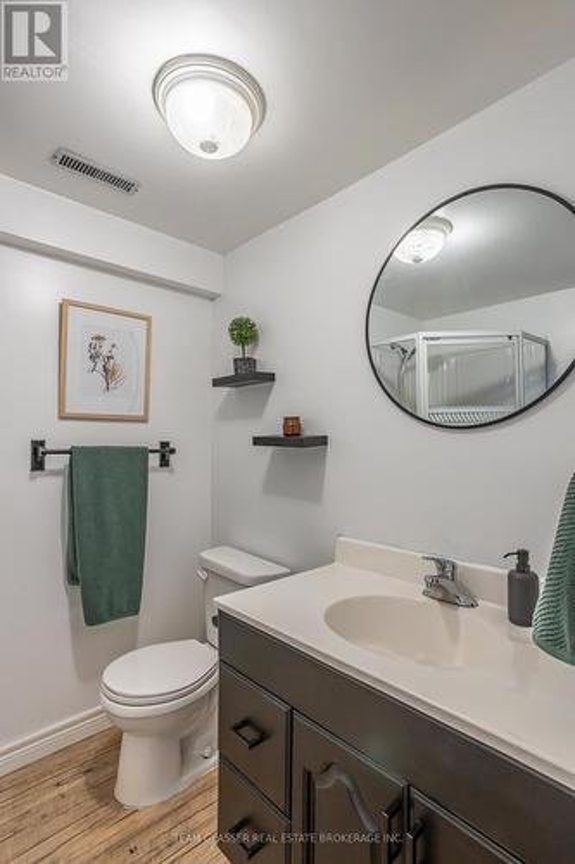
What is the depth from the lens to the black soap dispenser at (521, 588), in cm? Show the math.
Edge pixels: (520, 548), (525, 628)
True size across the line of sight ≈ 19.5 cm
Size in the image = √((525 - 520)² + (628 - 548)²) = 80 px
Focal length ≈ 410 px
Distance = focal length × true size / size in the image = 410 × 19.5 / 80 = 99.9 cm
